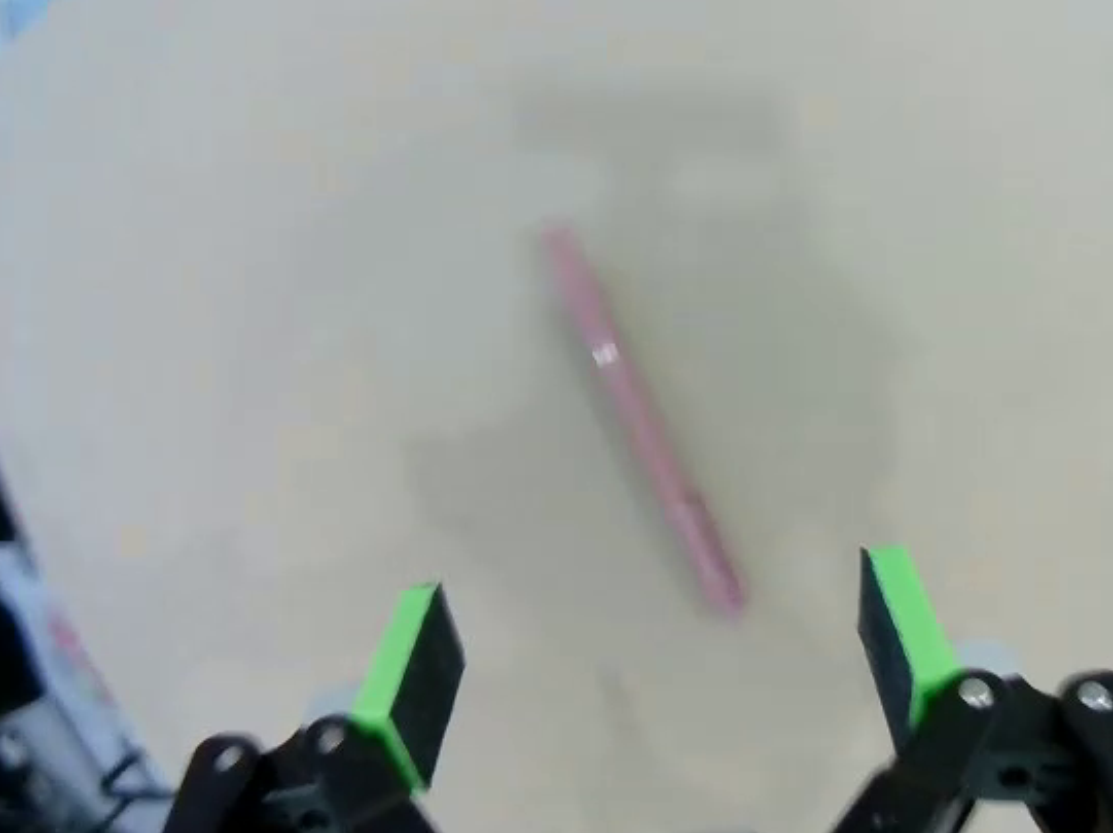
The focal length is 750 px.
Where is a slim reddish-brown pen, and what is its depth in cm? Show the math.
Position in the image: (688, 515)
Edges: (549, 231), (736, 614)
Size in the image = sqrt((736 - 549)**2 + (614 - 231)**2) = 426 px
True size ~ 14.3 cm
Distance = focal length * true size / size in the image = 750 * 14.3 / 426 = 25.2 cm
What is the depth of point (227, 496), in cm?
25.4
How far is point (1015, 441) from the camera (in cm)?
23.5
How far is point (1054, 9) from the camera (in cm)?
20.8
